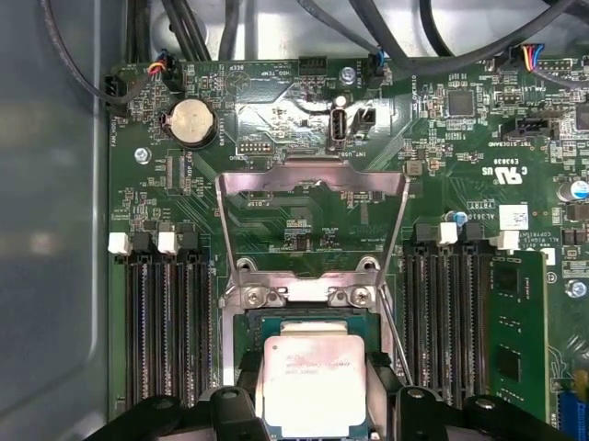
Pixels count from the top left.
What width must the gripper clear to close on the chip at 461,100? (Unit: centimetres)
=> I'd say 1.1 centimetres.
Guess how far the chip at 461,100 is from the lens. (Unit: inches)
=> Maybe 6.5 inches.
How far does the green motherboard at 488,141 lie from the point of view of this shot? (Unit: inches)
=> Estimated at 6.5 inches.
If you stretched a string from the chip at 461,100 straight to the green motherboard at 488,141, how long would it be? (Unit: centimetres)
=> roughly 2.3 centimetres
